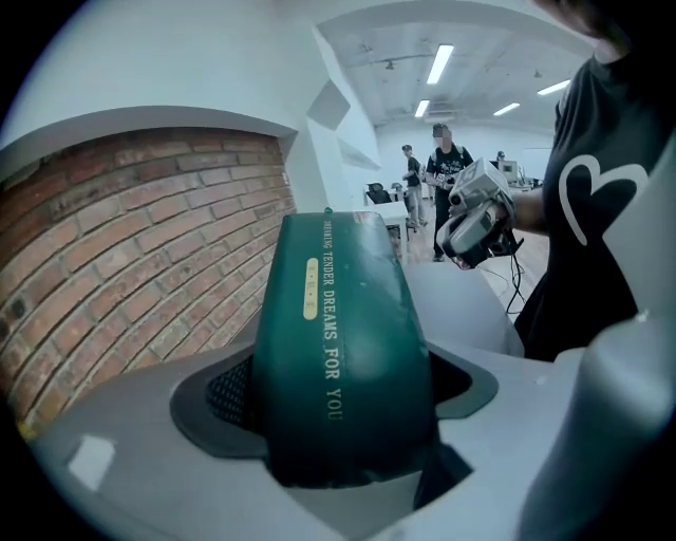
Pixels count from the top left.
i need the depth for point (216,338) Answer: 39.5 centimeters
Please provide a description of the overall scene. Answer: A wide-angle camera looks across a bright indoor room, with a green item bearing printed lettering held close to the lens. A person in a black shirt with a white heart outline stands at the right with a grey device at hand, beside a pale surface. Further back, other people in dark clothing stand near tables beneath ceiling lights.
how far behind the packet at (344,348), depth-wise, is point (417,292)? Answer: 39.4 centimeters
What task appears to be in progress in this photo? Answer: Gripping or handling a green printed package.
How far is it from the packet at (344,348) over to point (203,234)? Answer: 53.2 centimeters
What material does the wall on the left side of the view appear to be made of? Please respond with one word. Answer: Brick
